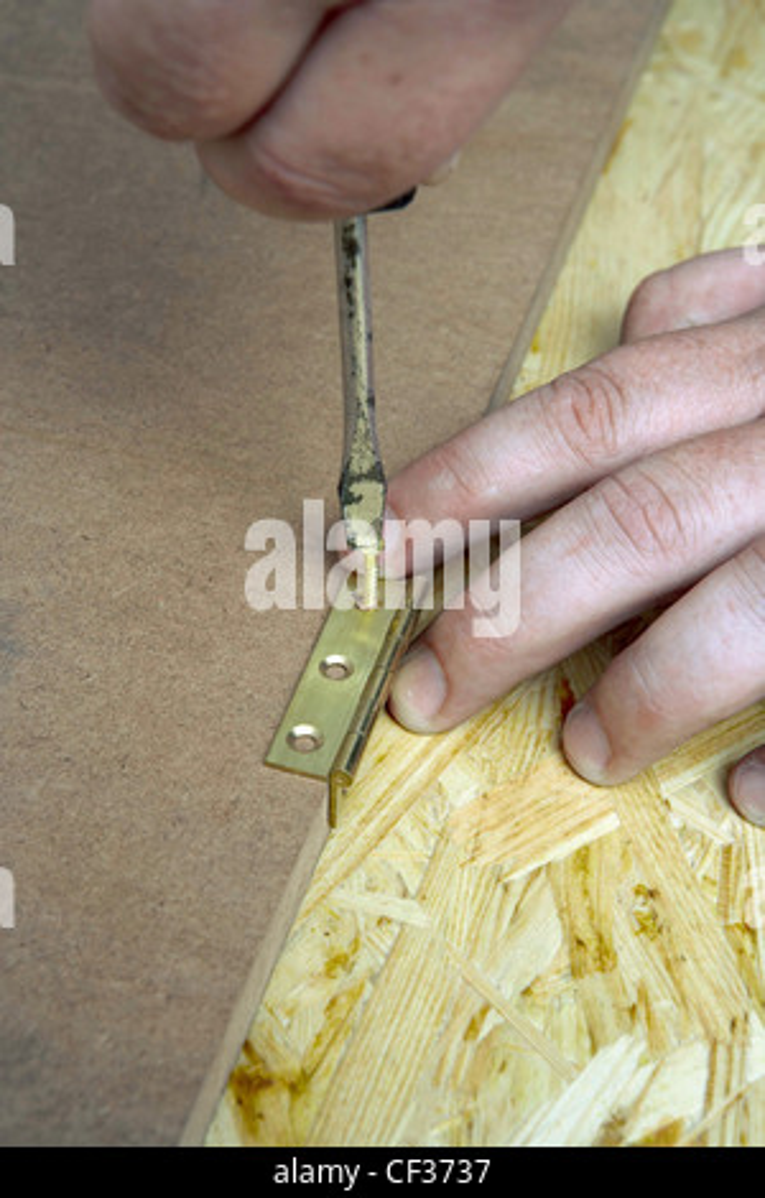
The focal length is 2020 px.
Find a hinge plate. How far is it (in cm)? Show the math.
Position in the image: (345, 689)
Opposite edges: (304, 776), (396, 582)
Apparent size = √((396 - 304)² + (776 - 582)²) = 215 px
Physical size ≈ 4.0 cm
Distance from the camera = focal length × physical size / apparent size = 2020 × 4.0 / 215 = 37.6 cm
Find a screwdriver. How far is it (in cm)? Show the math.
Position in the image: (360, 406)
Opposite edges: (355, 217), (365, 610)
Apparent size = √((365 - 355)² + (610 - 217)²) = 393 px
Physical size ≈ 7.2 cm
Distance from the camera = focal length × physical size / apparent size = 2020 × 7.2 / 393 = 37.0 cm
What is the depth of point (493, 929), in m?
0.360
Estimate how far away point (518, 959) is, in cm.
35.7
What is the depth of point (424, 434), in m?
0.425
